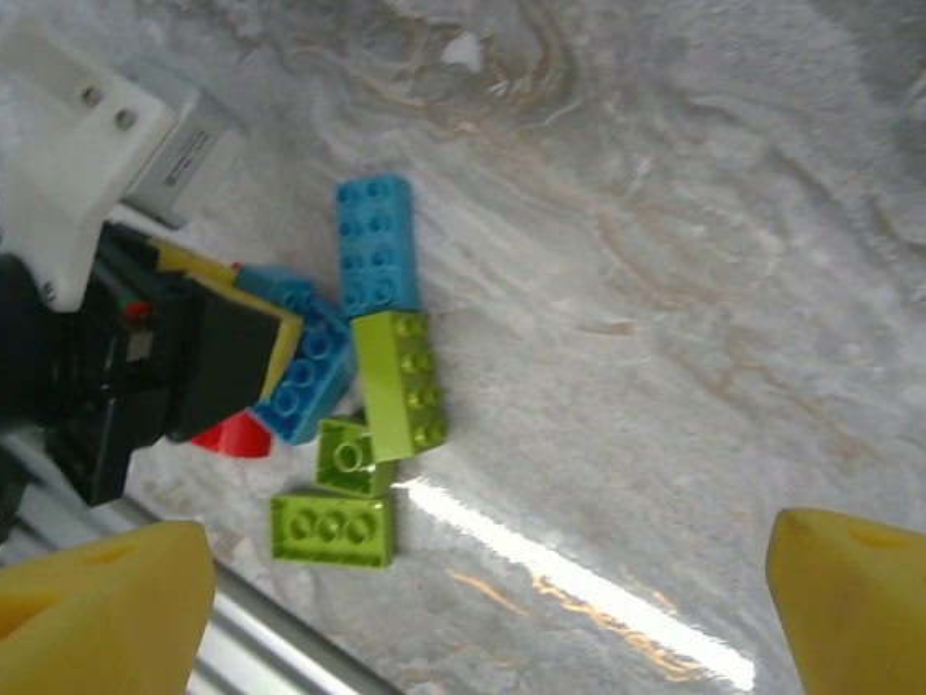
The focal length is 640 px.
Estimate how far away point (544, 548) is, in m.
0.28
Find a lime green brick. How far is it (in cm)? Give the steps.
Position in the image: (402, 395)
Edge pixels: (388, 313), (411, 455)
Span in the image = sqrt((411 - 388)^2 + (455 - 313)^2) = 144 px
Actual span ≈ 6.2 cm
Depth = focal length * actual span / span in the image = 640 * 6.2 / 144 = 27.6 cm
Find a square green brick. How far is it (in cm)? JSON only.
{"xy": [318, 530], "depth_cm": 30.7}
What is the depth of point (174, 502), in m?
0.35
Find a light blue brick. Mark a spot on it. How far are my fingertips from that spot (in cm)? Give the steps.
Where the fingertips would meet: at (489, 544), depth ≈ 9.3 cm
Light blue brick: at (372, 207), depth ≈ 29.8 cm
Ahead = object depth - fingertip depth = 29.8 - 9.3 = 20.5 cm
Right of the fingertips ≈ -5.2 cm
Down from the fingertips ≈ -8.0 cm
Distance = sqrt(ahead^2 + right^2 + down^2) = sqrt(20.5^2 + (-5.2)^2 + (-8.0)^2) = 22.6 cm
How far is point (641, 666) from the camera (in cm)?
26.5
